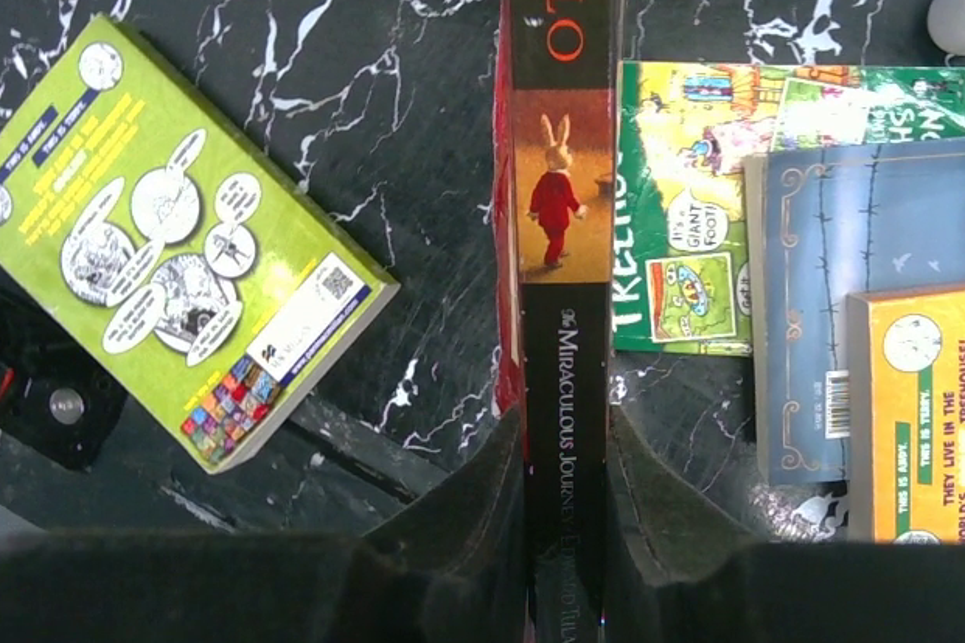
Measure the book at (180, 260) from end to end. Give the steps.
True size ≈ 20.3 cm
Edge pixels: (20, 106), (311, 386)
Apparent size = √((311 - 20)² + (386 - 106)²) = 404 px
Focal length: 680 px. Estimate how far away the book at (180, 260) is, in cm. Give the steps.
Depth = focal length · true size / apparent size = 680 · 20.3 / 404 = 34.2 cm
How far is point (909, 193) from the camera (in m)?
0.27
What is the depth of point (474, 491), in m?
0.09
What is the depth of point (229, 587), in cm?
3.2
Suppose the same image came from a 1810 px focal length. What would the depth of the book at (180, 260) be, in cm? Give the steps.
Depth = focal length · true size / apparent size = 1810 · 20.3 / 404 = 90.9 cm
